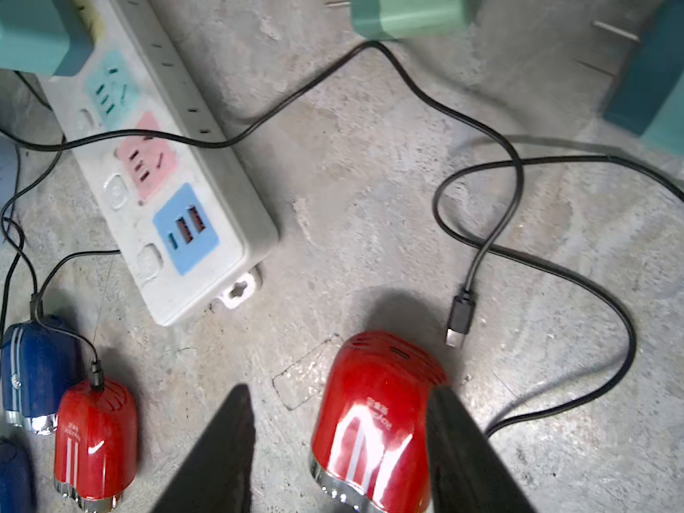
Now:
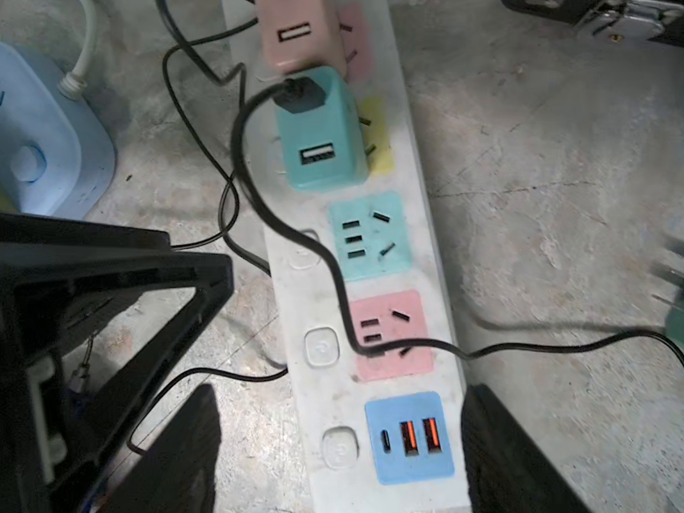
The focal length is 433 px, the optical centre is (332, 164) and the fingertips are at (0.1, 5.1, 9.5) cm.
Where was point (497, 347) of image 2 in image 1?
[251, 128]
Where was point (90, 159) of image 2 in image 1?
out of view
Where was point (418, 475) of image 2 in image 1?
[200, 255]
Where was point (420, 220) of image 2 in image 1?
[131, 55]
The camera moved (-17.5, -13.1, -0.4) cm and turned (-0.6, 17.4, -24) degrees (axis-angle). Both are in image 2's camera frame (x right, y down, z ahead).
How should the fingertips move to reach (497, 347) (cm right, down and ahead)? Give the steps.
Match in image 1: (251, 128)
Lens distortion: small
Without the rotation = (251, 128) rotated by (0.6, -17.4, 24) degrees = (132, 57)
Disparity in x = 132 - 497 = -365 px
Pixels from centre = 132 - 332 = -200 px
Depth = (focal length * move right - pixels from centre * move ahead) / disparity = (433 * (-17.5) - (-200) * (-0.4)) / (-365) = (-7577.5 - 80) / (-365) = -7657.5 / (-365) = 21.0 cm
Right of the camera ~ 8.0 cm
Down from the camera ~ 8.3 cm
Offset = (right, down, depth) - fingertips = (8.0, 8.3, 21.0) - (0.1, 5.1, 9.5) = (7.9, 3.2, 11.5) cm
Is that point where the fingertips would close? no
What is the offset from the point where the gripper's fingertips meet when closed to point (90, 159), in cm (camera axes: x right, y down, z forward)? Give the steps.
Match in image 1: out of view, so can't triangulate
Estimated depth ~ 22.7 cm
Right of the camera = (x - centre x) * depth / focal length = (90 - 332) * 22.7 / 433 = -12.7 cm
Down from the camera = (y - centre y) * depth / focal length = (159 - 164) * 22.7 / 433 = -0.3 cm
Offset = (right, down, depth) - fingertips = (-12.7, -0.3, 22.7) - (0.1, 5.1, 9.5) = (-12.8, -5.4, 13.2) cm
Is that point where the fingertips would close? no
